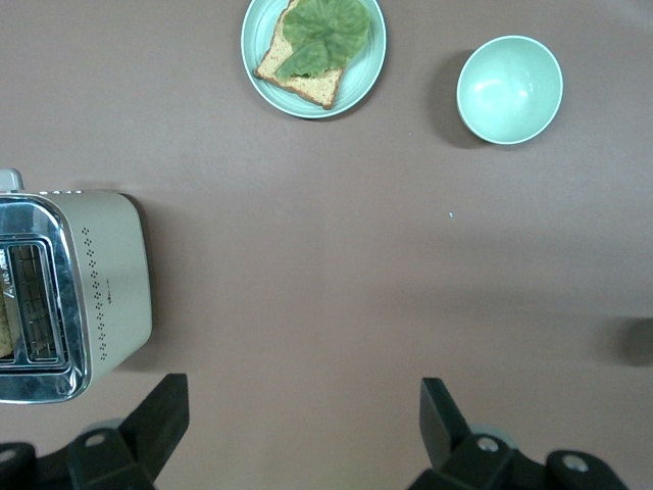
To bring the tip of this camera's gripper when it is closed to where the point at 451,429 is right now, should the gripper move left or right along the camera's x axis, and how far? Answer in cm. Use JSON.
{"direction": "right", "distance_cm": 4.6}

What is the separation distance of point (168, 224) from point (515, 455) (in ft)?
1.935

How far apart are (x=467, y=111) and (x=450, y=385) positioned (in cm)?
41.6

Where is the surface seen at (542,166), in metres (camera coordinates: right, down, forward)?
(0.309, -0.120, 0.572)

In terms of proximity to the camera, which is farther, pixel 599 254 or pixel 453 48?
pixel 599 254

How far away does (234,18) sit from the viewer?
556mm

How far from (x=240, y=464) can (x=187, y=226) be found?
41.2cm

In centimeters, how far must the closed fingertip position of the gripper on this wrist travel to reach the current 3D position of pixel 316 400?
51.2

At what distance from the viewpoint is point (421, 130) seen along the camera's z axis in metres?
0.570

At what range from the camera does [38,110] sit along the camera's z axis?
23.06 inches

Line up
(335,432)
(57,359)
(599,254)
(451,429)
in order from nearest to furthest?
(451,429), (57,359), (599,254), (335,432)

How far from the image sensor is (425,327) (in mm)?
615

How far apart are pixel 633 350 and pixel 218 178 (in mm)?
690

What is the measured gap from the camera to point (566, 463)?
9.5 cm

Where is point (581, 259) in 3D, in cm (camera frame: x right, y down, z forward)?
(37.8, 1.6, 59.0)

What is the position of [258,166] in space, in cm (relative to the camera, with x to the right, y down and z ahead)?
(-10.5, -12.2, 58.7)

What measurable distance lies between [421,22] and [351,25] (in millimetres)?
104

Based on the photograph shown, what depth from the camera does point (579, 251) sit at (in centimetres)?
58.8

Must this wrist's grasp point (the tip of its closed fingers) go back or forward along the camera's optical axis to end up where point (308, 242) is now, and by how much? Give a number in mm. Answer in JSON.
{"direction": "forward", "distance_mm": 438}

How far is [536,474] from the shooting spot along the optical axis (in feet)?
0.326

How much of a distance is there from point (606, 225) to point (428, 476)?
636mm

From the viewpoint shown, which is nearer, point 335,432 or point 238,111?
point 238,111

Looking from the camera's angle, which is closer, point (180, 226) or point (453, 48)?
point (453, 48)

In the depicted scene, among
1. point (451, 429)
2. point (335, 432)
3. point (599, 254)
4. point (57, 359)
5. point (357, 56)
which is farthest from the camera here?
point (335, 432)

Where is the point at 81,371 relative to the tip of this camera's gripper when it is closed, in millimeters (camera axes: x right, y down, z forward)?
(-284, 82, 299)

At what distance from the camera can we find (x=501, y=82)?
54.3 centimetres

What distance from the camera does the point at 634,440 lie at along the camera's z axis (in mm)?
631
